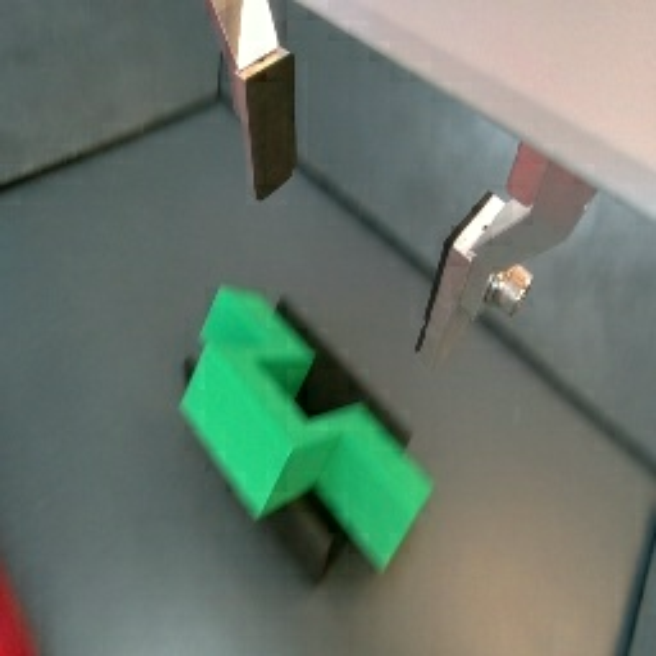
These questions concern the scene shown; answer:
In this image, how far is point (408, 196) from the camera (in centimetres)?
39.8

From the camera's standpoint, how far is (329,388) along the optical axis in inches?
10.90

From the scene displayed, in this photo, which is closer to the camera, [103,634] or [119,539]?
[103,634]

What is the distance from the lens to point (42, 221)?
363 mm

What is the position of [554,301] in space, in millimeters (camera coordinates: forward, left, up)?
(337, -199, 19)

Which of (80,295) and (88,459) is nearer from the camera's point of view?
(88,459)

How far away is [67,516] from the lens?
0.24m

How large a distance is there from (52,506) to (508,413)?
0.32 m

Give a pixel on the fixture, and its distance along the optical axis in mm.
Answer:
[324,536], 202 mm

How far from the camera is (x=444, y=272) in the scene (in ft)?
0.37

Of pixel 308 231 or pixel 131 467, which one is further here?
pixel 308 231

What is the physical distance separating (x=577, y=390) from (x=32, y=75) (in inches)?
21.27

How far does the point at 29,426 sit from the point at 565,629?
1.154 feet

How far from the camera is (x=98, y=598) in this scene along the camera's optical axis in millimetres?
218

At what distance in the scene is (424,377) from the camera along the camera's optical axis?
0.32 meters

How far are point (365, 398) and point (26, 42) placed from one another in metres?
0.41

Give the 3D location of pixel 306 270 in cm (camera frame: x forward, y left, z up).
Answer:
(37.2, 1.3, 4.2)

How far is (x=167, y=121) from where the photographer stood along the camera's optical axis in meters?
0.47
